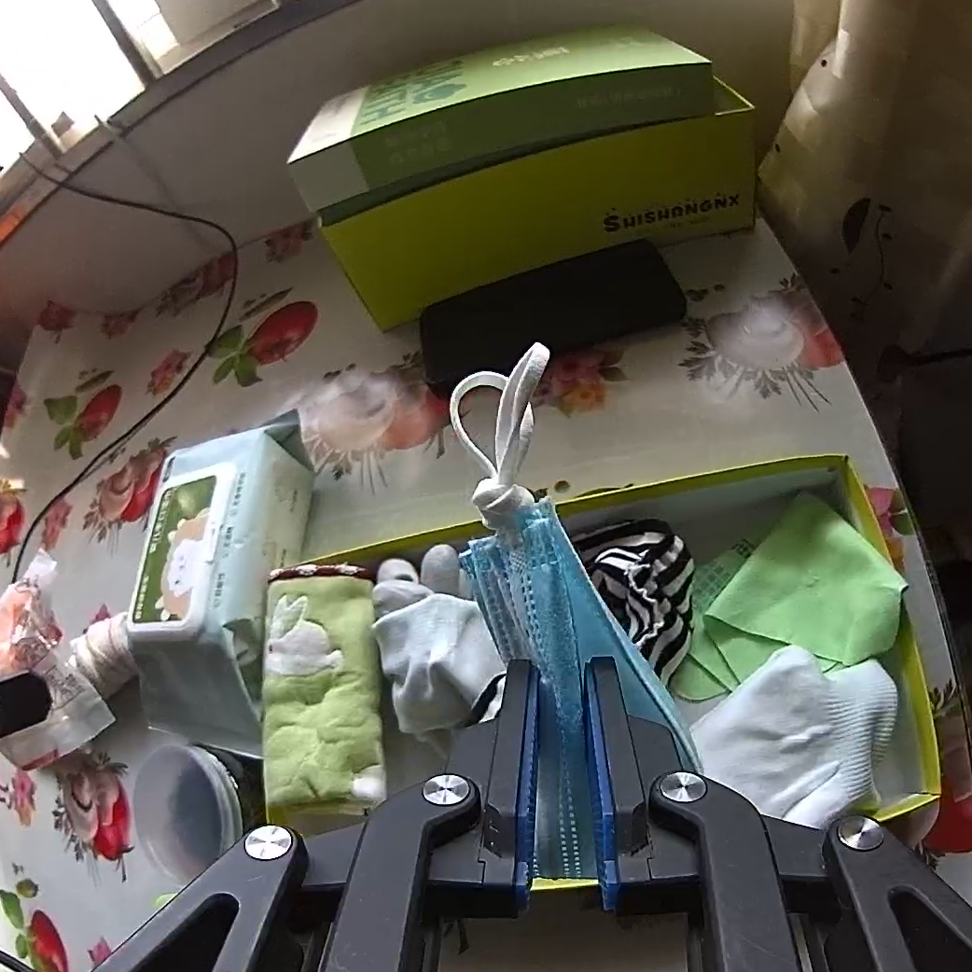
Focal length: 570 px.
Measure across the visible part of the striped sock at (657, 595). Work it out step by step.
True size ≈ 6.2 cm
Edges: (615, 524), (688, 646)
Size in pixels = √((688 − 615)² + (646 − 524)²) = 142 px
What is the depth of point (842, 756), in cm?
17.6
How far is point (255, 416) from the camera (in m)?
0.37
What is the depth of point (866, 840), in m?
0.06
